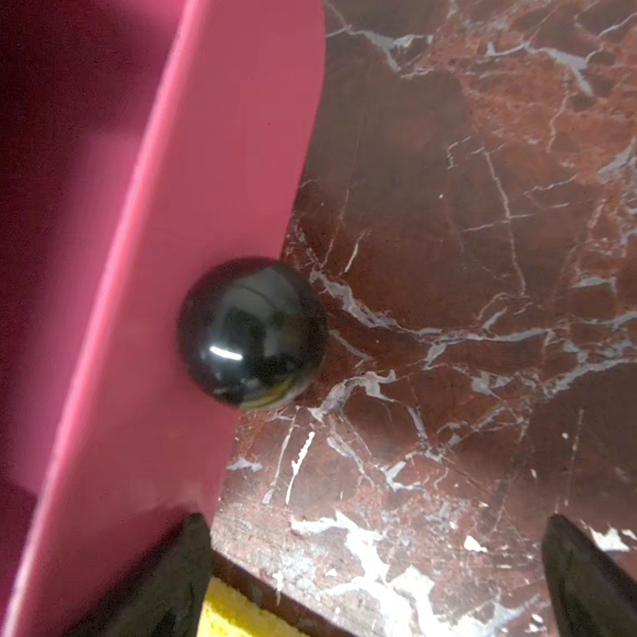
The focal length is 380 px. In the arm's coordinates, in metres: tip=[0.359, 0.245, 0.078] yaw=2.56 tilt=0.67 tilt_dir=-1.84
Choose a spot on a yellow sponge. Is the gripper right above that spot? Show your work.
Yellow sponge: at (237, 626)
Going straight down, the gripper lands at: (411, 473)
Gap right in the picture ≈ -0.069 m
Gap up in the picture ≈ -0.056 m
Picture right, in the arm's axes = (cos(yaw), sin(yaw)) = (cos(2.56), sin(2.56)) = (-0.836, 0.549)
Picture up, in the arm's axes = (-sin(yaw), cos(yaw)) = (-0.549, -0.836)
Move = gap right * picture right + gap up * picture up = -0.069 * (-0.836, 0.549) + (-0.056) * (-0.549, -0.836) = (0.088, 0.009) m
New position = tip + move = (0.359, 0.245) + (0.088, 0.009) = (0.447, 0.254) m
Distance to move = sqrt(0.088^2 + 0.009^2) = 0.088 m
Lined up (within 0.02 m)? 0.088 >= 0.02, so no
